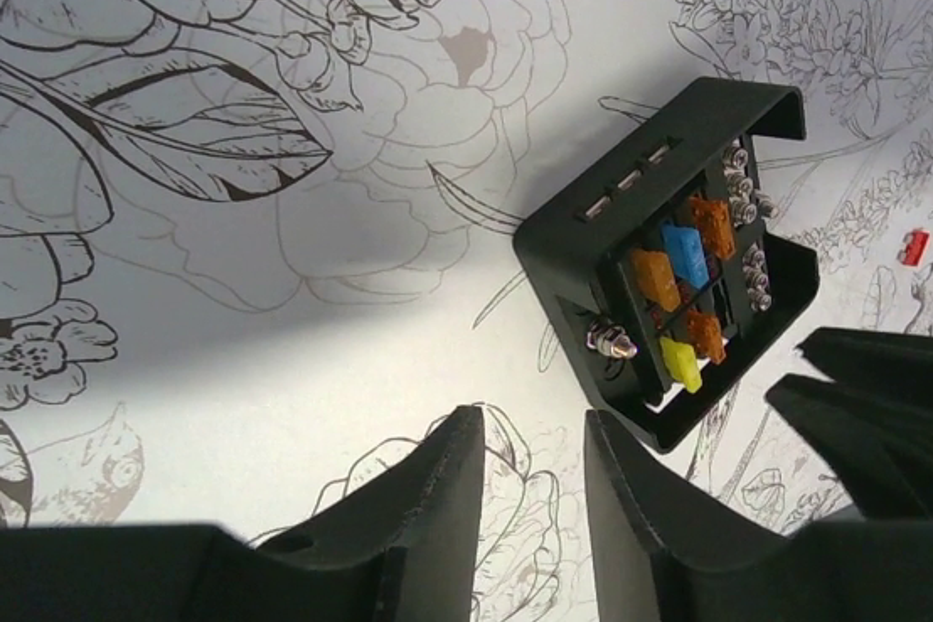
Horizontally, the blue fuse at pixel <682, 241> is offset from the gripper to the right.
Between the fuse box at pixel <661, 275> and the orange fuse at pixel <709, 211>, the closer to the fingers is the fuse box.
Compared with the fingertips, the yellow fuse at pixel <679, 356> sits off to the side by 4.9 cm right.
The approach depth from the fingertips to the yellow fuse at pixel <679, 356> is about 4.2 cm.
